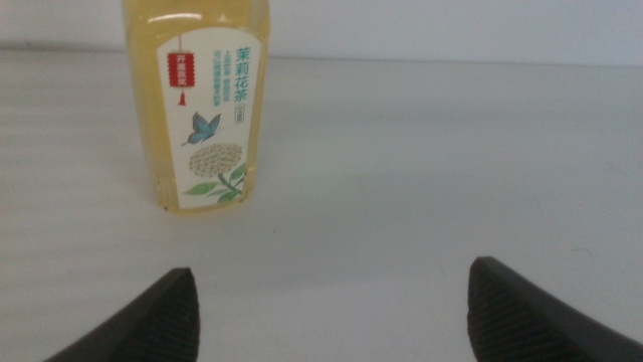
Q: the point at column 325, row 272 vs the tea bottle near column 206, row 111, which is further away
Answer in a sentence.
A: Between the point at column 325, row 272 and the tea bottle near column 206, row 111, the more distant from the lens is the point at column 325, row 272.
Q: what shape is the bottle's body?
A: it's a tall, boxy shape with rounded edges that narrows a bit toward the bottom.
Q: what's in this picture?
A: a labelled bottle of pale yellow drink on a light grey surface, with two dark gripper fingers at the bottom of the view.
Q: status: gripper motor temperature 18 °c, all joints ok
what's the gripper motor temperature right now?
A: the gripper motor is at 18 °c.
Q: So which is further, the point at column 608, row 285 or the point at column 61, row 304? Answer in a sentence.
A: Of the point at column 608, row 285 and the point at column 61, row 304, the more distant from the viewpoint is the point at column 608, row 285.
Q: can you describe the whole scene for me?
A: a bottle of yellowish drink stands on a plain, pale grey surface near the upper left, with its top cut off by the frame. its white label has chinese writing, a blue butterfly and a flower with green leaves. two dark gripper fingers poke in from the bottom corners, and the rest of the surface is empty.
